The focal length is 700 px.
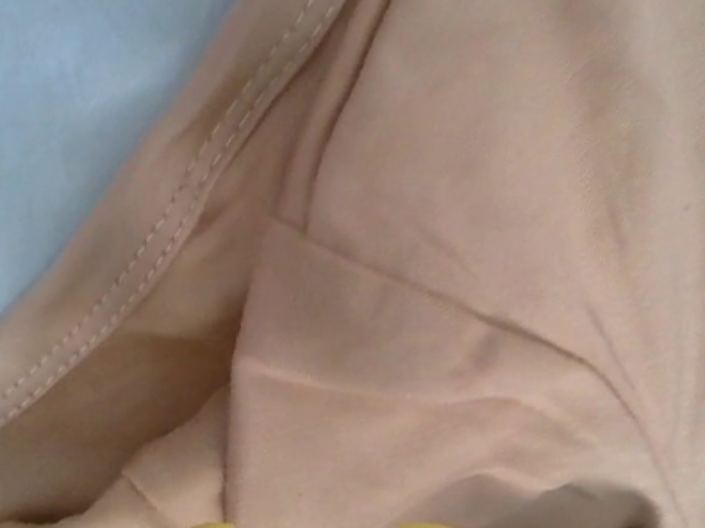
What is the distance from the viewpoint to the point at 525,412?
0.489 ft

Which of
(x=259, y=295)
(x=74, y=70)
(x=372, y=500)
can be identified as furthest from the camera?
(x=372, y=500)

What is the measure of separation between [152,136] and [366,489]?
0.264 ft

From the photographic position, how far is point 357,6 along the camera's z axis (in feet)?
0.354

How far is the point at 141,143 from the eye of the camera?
0.104 meters

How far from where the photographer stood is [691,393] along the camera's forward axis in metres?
0.168

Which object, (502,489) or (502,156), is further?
(502,489)

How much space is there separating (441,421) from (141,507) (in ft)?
0.199

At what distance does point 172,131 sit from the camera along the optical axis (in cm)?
10.5

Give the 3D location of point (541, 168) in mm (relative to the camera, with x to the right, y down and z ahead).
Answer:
(34, -17, 130)

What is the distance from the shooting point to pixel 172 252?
11.2 cm

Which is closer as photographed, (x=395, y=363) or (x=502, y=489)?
(x=395, y=363)

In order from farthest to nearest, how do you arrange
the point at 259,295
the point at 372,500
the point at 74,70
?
1. the point at 372,500
2. the point at 259,295
3. the point at 74,70

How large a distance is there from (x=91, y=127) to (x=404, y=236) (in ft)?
0.181

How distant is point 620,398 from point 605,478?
23mm

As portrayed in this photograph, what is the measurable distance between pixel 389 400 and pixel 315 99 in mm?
59

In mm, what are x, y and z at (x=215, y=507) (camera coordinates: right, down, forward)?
(-26, 46, 129)

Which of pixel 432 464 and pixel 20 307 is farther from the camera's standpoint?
pixel 432 464

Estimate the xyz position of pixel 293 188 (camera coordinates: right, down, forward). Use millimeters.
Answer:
(-10, -12, 115)

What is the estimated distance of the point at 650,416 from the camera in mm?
164

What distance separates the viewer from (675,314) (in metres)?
0.157

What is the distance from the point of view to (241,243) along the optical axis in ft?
0.379
